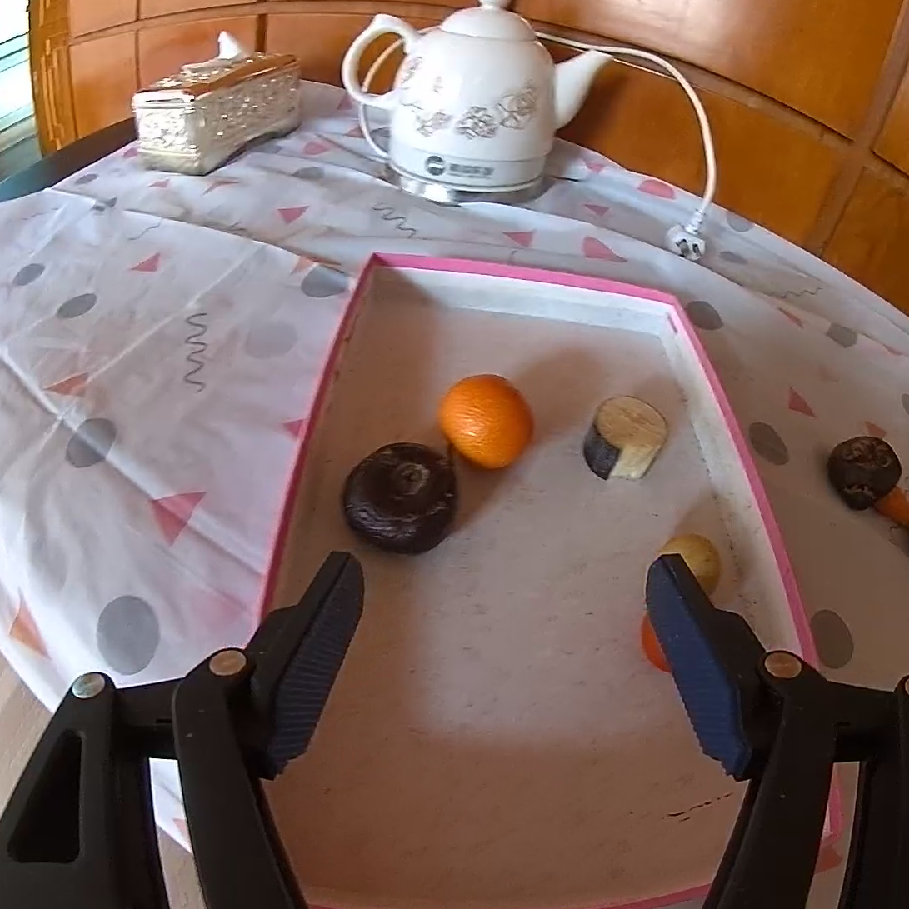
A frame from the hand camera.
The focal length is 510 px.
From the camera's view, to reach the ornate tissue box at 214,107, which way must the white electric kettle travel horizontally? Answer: Left
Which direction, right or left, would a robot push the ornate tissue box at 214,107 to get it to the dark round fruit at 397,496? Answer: Right
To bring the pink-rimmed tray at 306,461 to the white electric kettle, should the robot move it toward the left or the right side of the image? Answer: Right
